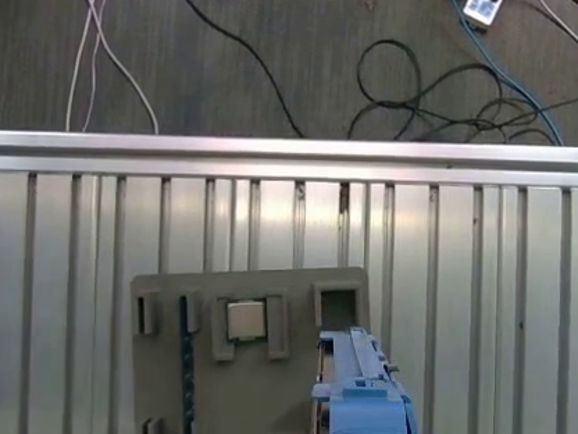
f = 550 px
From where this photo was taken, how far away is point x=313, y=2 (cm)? 139.8 centimeters
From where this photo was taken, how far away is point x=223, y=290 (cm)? 47.9 centimeters
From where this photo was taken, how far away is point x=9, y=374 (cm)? 49.2 centimeters
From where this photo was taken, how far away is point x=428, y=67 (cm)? 136.6 centimeters
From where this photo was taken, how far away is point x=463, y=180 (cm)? 49.0 centimeters
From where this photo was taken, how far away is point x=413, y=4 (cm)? 138.2 centimeters
